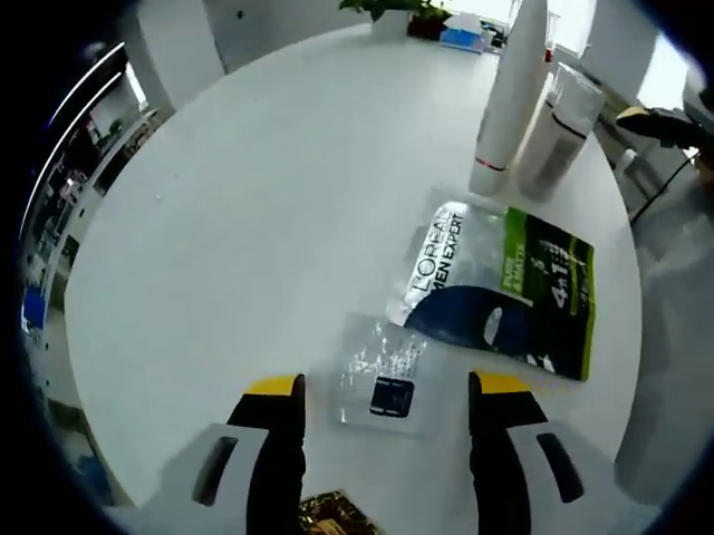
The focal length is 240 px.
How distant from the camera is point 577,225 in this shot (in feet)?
0.534

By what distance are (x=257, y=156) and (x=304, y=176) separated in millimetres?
85

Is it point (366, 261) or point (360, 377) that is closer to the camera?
point (360, 377)

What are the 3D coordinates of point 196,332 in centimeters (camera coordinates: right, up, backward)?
(-14.2, -4.5, -13.8)

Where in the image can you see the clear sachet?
[383,373]

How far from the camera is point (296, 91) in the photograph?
0.291 metres

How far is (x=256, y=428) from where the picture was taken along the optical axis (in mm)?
60

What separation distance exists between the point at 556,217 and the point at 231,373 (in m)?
0.288

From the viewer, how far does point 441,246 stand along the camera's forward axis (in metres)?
0.155

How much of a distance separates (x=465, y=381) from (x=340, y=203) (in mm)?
153

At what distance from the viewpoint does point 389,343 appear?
134mm

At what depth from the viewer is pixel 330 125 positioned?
227mm

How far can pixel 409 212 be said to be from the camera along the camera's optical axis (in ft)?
0.557

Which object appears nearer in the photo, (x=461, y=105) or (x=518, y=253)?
(x=518, y=253)

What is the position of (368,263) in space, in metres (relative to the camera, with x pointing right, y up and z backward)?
(-0.008, 0.007, -0.155)

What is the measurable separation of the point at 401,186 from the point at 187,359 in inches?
8.72

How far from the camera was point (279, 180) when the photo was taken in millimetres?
193

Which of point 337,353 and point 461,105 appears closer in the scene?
point 337,353
